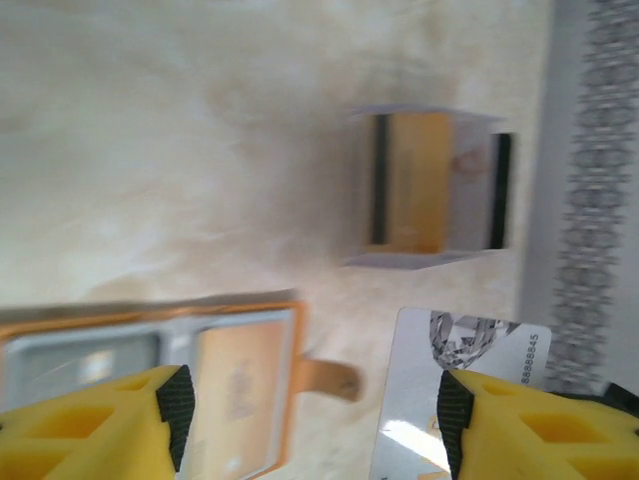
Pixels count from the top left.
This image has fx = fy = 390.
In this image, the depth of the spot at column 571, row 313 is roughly 59 cm.
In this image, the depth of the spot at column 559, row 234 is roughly 60 cm.
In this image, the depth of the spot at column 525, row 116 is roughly 53 cm.
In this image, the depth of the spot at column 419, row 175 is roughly 26 cm.
